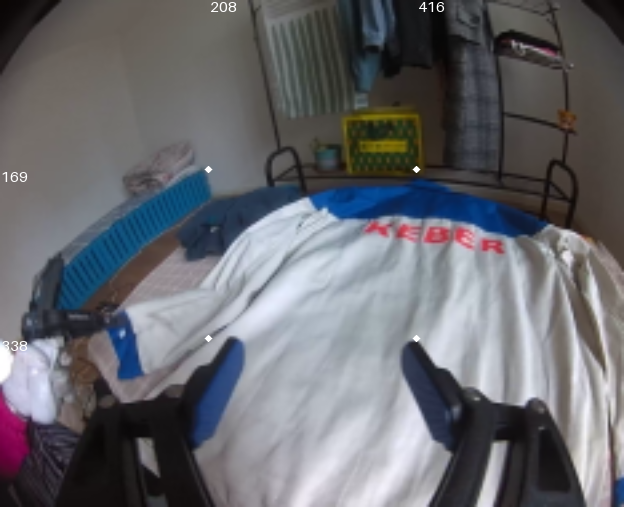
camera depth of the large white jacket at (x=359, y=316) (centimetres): 30.3
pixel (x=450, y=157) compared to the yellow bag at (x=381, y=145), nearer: pixel (x=450, y=157)
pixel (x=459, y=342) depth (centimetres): 25.0
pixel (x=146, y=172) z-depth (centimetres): 166.2
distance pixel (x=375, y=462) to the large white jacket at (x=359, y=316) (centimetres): 17.8
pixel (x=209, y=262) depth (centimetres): 57.1
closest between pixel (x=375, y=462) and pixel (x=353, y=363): pixel (x=375, y=462)
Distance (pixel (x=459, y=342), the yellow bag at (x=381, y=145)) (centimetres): 92.1
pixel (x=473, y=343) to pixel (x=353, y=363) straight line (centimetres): 15.0
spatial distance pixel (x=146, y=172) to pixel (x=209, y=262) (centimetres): 170.7
